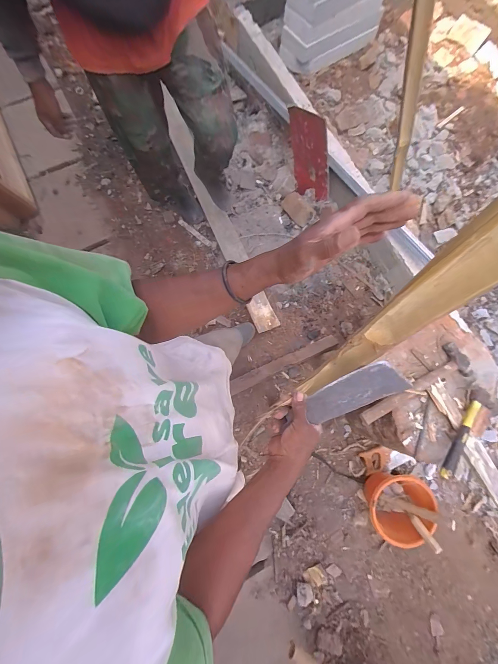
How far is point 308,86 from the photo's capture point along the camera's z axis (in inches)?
56.14

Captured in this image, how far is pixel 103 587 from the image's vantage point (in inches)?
6.27

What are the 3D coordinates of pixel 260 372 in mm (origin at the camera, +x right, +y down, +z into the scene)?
(52, 190, 1251)

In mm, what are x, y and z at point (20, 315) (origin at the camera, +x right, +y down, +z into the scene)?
(-151, -11, 175)

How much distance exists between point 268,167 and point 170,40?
0.902 m

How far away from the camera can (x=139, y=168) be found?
3.529 feet

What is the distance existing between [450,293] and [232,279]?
23.9 cm

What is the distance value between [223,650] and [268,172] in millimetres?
2274

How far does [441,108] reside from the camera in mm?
1339

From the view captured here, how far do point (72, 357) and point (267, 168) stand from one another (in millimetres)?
1658

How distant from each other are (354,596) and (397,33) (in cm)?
287.0

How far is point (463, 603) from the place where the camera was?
104.7cm

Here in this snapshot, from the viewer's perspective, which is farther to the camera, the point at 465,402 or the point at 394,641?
the point at 394,641

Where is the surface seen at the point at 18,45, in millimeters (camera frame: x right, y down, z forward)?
(-576, -715, 660)

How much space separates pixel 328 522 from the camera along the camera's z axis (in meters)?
1.167

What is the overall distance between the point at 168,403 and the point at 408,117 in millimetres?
1121

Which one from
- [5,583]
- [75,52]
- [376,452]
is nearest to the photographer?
[5,583]

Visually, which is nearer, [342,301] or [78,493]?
[78,493]

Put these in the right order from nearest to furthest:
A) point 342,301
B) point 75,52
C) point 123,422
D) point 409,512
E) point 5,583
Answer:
point 5,583
point 123,422
point 75,52
point 409,512
point 342,301

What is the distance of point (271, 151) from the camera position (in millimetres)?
1513

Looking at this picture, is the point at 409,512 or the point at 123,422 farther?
the point at 409,512

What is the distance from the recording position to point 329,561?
1140 mm

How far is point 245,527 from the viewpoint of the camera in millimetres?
384
